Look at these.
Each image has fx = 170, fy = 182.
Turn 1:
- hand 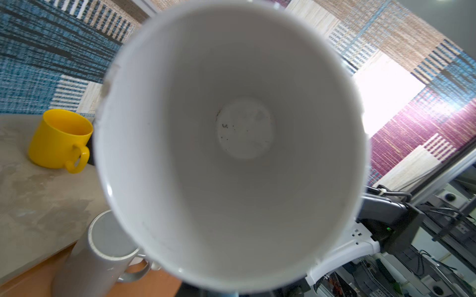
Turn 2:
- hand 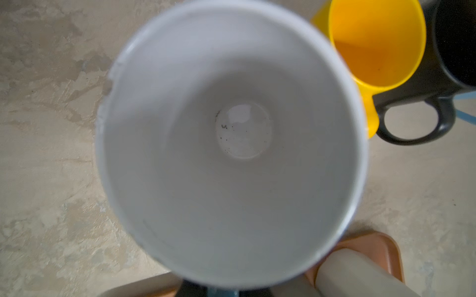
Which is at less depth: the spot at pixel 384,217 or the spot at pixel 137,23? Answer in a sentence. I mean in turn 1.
Out of the spot at pixel 384,217 and the spot at pixel 137,23, closest to the camera is the spot at pixel 384,217.
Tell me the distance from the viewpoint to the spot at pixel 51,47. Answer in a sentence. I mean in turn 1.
The spot at pixel 51,47 has a depth from the camera of 15.5 in.
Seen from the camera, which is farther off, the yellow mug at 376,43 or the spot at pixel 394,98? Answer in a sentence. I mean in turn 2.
Out of the yellow mug at 376,43 and the spot at pixel 394,98, the one further from the camera is the spot at pixel 394,98.
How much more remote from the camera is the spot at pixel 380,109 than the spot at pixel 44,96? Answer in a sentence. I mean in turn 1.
The distance from the camera to the spot at pixel 380,109 exceeds that to the spot at pixel 44,96 by 6.7 in.
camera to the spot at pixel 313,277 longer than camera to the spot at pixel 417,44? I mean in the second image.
Yes
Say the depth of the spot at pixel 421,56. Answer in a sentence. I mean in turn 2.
The distance between the lens and the spot at pixel 421,56 is 4.8 in.
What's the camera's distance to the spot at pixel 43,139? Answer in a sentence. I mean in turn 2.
The range from the camera to the spot at pixel 43,139 is 7.0 in.
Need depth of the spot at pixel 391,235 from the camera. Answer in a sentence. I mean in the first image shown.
From where the picture was taken, the spot at pixel 391,235 is about 16.1 in away.
